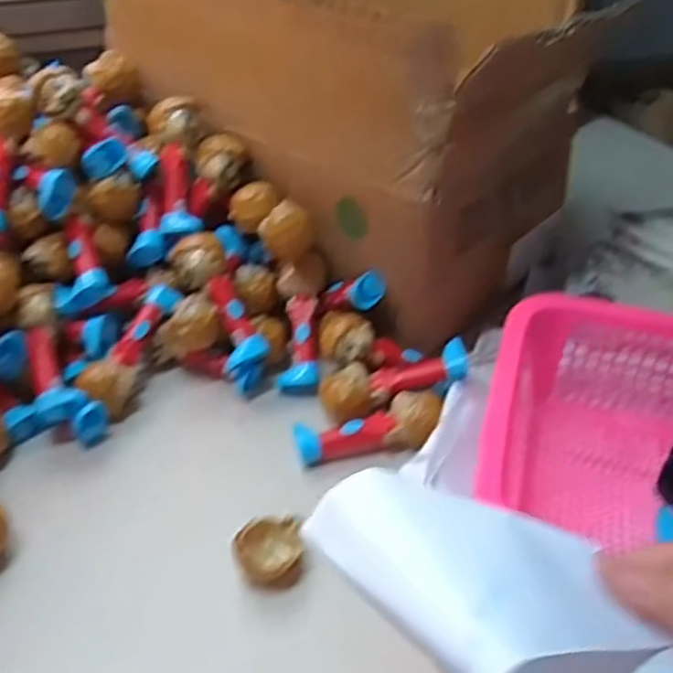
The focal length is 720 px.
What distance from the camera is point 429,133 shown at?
0.54m

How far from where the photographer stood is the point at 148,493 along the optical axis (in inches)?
22.10

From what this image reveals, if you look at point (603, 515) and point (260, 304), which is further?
point (260, 304)

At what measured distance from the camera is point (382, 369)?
1.990ft

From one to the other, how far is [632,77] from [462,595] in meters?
1.39

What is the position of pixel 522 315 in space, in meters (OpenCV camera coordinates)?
(0.145, -0.016, 0.560)

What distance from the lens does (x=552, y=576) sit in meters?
0.29

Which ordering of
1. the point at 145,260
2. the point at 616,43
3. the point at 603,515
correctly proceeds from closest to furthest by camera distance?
1. the point at 603,515
2. the point at 145,260
3. the point at 616,43

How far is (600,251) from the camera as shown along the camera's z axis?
2.290 feet

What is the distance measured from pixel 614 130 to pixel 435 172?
2.249 ft

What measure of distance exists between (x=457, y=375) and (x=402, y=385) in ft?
0.16

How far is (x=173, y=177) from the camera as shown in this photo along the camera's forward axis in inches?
25.34

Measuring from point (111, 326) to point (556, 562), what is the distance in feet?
1.50

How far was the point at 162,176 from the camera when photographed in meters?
0.66

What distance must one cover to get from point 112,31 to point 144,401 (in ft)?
1.31

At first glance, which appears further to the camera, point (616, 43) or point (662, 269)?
point (616, 43)

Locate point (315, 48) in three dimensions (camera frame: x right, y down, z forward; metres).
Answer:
(-0.016, -0.228, 0.572)

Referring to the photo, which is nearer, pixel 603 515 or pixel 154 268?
pixel 603 515

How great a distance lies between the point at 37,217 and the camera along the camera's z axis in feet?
2.09

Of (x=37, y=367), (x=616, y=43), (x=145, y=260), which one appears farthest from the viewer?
(x=616, y=43)

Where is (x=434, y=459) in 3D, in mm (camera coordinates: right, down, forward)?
(73, 92, 538)

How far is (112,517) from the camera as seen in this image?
1.774 feet

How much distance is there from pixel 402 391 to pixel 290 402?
10.2cm
